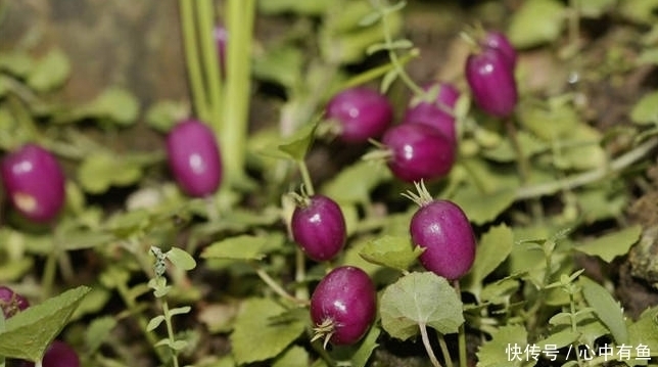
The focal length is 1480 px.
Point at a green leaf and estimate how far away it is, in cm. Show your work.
Pixel: (420, 306)
Edge pixels: (380, 308), (461, 303)
Size in the image = sqrt((461 - 380)**2 + (308 - 303)**2) = 81 px
Physical size ~ 1.2 cm
Distance = focal length * physical size / size in the image = 1480 * 1.2 / 81 = 21.9 cm
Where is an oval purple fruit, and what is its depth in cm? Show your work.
Pixel: (443, 238)
Edge pixels: (428, 201), (460, 277)
Size in the image = sqrt((460 - 428)**2 + (277 - 201)**2) = 82 px
Physical size ~ 1.3 cm
Distance = focal length * physical size / size in the image = 1480 * 1.3 / 82 = 23.5 cm
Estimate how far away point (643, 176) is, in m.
0.275
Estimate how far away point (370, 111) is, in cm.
28.8
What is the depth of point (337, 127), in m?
0.288
